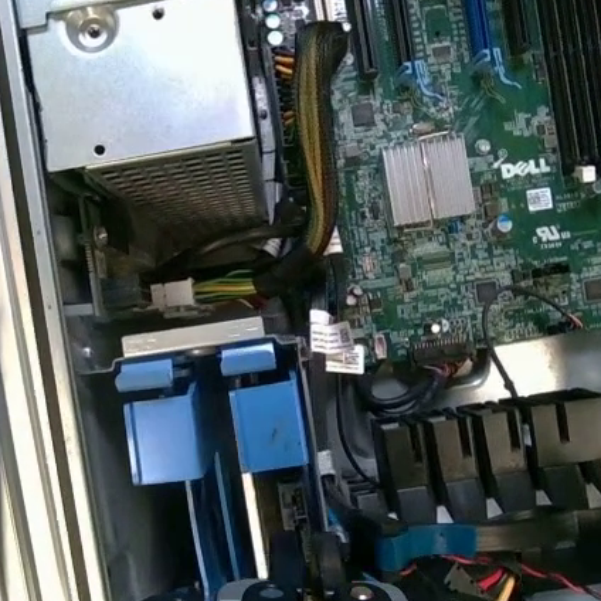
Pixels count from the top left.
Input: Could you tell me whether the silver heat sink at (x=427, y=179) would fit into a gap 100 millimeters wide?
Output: Yes
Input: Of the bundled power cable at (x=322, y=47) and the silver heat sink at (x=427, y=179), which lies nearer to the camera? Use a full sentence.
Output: Comparing how far the bundled power cable at (x=322, y=47) and the silver heat sink at (x=427, y=179) are from the camera, the nearer is the bundled power cable.
